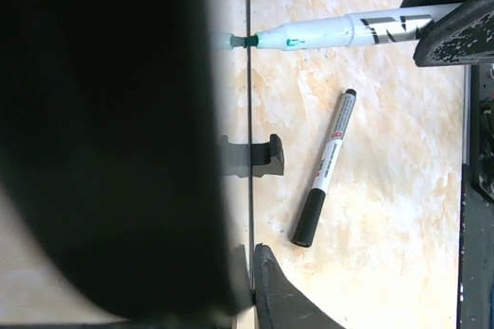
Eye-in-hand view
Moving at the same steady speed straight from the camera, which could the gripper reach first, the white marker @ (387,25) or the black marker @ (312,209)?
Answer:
the white marker
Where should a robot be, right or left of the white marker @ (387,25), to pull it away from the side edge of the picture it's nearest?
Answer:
left
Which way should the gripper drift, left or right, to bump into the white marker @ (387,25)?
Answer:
right
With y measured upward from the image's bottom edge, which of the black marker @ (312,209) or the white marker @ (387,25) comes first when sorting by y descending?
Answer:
the white marker
